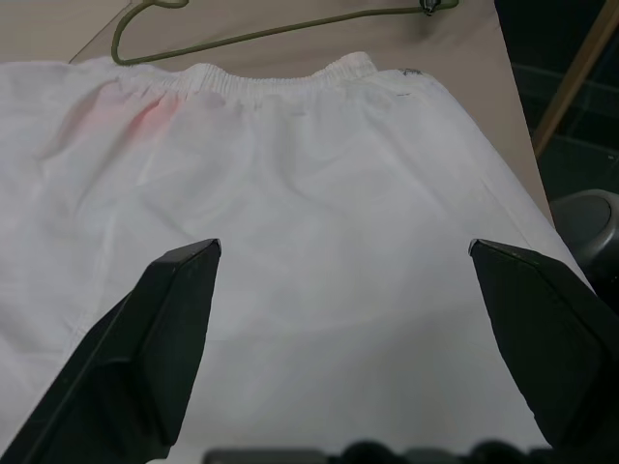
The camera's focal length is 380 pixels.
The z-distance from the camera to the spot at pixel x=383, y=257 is 20.0 cm.
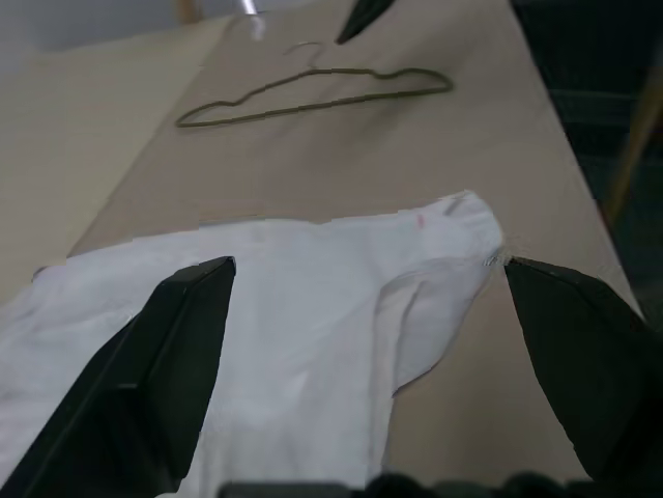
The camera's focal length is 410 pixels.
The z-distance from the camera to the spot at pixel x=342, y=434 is 19.2 cm.
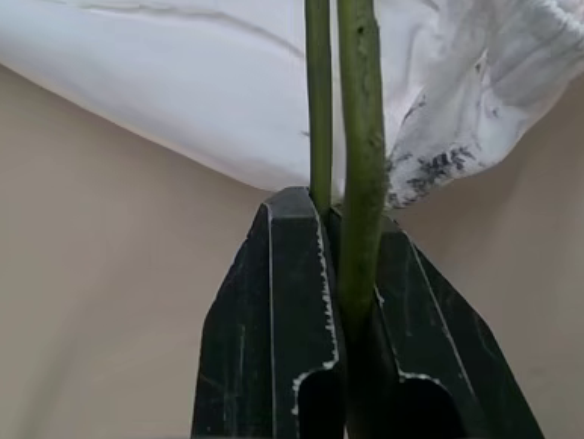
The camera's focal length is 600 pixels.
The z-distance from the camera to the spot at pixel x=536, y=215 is 14.8 cm.
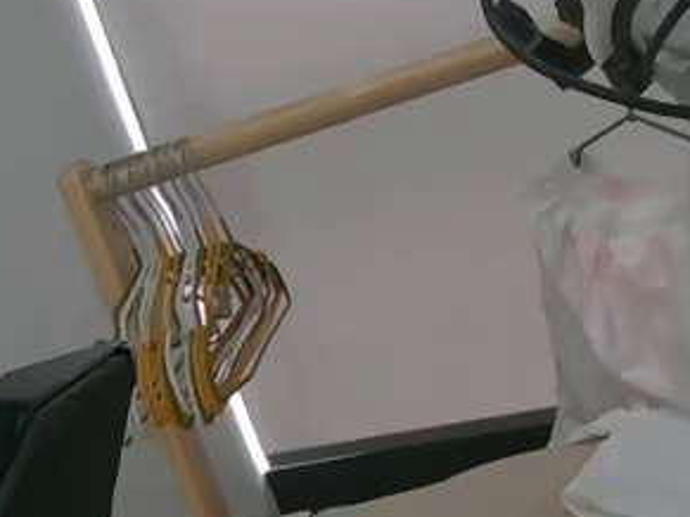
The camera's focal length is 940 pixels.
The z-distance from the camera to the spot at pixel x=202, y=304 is 72.3 cm.
